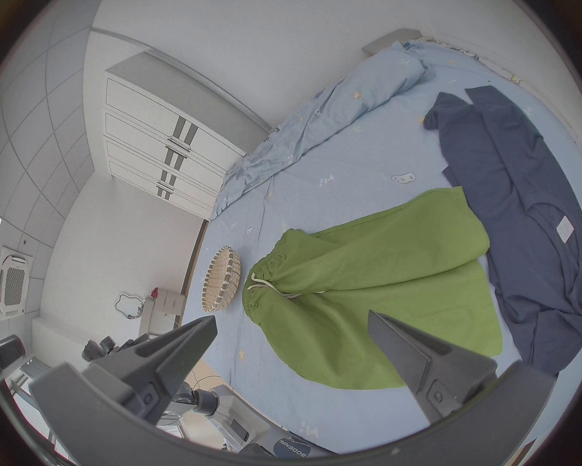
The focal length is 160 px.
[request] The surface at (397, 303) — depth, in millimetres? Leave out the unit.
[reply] 224
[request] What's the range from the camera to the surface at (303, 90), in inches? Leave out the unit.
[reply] 46.4
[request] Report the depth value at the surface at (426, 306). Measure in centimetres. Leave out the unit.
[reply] 19.0
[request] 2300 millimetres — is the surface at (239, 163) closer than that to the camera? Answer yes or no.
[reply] yes
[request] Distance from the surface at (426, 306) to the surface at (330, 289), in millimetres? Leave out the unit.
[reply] 173
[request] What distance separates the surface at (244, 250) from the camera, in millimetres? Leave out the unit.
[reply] 669
